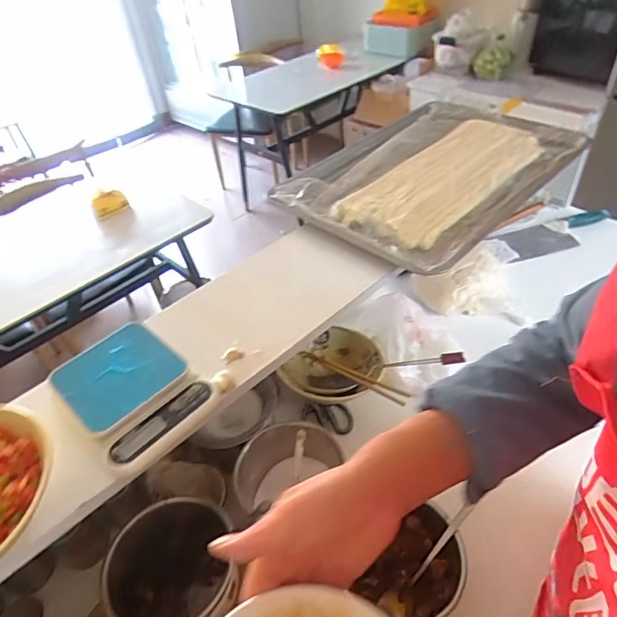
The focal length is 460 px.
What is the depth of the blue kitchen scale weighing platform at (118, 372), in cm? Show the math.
Endpoints: (70, 410), (162, 340)
True size ≈ 14.4 cm
Apparent size = √((162 − 70)² + (410 − 340)²) = 116 px
Depth = focal length × true size ÷ apparent size = 460 × 14.4 ÷ 116 = 57.1 cm
